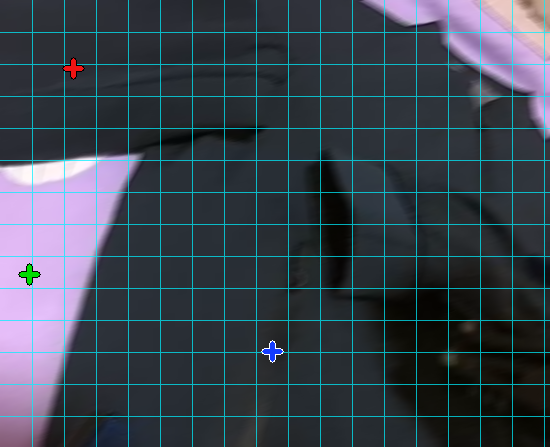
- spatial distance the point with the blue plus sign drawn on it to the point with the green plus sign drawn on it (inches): 4.8
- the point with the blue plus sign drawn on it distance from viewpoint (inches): 9.7
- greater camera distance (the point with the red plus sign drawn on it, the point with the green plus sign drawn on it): point with the red plus sign drawn on it
